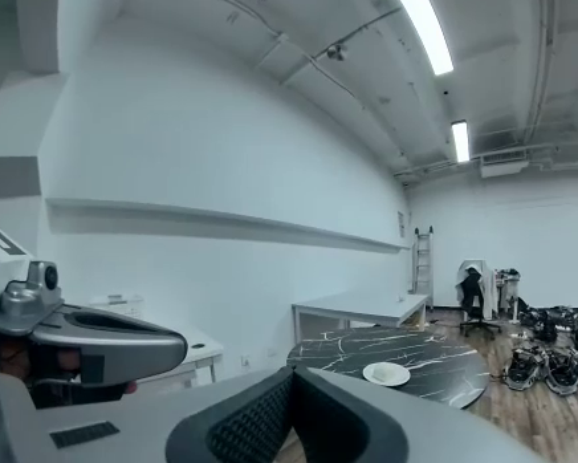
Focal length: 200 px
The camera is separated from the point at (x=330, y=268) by 228.1 centimetres.
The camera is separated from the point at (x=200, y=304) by 124.2 centimetres.
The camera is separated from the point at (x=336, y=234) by 230.3 centimetres.
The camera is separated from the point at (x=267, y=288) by 163.6 centimetres.
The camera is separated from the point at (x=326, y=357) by 69.6 centimetres.
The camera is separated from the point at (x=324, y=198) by 216.2 centimetres.
